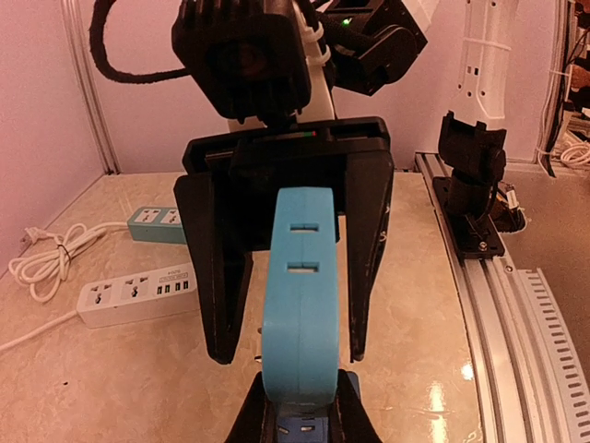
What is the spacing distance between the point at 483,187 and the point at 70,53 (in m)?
0.858

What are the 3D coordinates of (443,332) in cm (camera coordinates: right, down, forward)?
(15.0, 11.2, 29.4)

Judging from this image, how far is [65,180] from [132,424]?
587 millimetres

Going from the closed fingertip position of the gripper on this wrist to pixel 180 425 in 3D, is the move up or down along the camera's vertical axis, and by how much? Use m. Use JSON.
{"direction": "down", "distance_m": 0.128}

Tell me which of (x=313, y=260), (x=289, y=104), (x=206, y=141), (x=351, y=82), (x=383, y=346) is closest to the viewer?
(x=313, y=260)

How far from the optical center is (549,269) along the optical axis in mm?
333

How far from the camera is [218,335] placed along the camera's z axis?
0.112m

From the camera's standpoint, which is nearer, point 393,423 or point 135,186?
point 393,423

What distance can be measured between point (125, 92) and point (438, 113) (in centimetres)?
68.2

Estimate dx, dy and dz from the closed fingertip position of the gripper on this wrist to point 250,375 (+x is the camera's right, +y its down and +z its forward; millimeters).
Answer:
(-44, 91, 184)

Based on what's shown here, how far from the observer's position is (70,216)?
54.6 centimetres

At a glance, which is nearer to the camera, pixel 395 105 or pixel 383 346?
pixel 383 346

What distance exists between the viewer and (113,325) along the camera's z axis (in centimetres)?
33.0

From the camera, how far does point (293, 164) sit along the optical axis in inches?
5.35

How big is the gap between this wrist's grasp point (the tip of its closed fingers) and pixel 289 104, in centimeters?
9.3

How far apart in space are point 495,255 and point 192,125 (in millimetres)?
628

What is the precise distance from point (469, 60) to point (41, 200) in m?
0.773

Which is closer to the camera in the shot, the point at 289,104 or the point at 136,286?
the point at 289,104

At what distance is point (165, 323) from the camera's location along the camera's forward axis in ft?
1.092

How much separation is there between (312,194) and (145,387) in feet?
0.937

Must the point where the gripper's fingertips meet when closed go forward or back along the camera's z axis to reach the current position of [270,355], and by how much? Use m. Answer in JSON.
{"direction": "back", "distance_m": 0.031}

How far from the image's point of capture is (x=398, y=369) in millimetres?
269

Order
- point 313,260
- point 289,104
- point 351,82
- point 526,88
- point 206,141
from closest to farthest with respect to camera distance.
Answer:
point 313,260 → point 289,104 → point 206,141 → point 351,82 → point 526,88

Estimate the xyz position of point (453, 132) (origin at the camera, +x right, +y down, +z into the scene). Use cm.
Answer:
(19.7, -11.2, 36.6)

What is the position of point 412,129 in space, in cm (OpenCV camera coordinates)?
(23.4, -18.6, 61.1)

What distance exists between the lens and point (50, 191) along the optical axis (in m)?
0.555

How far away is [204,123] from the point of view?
665 millimetres
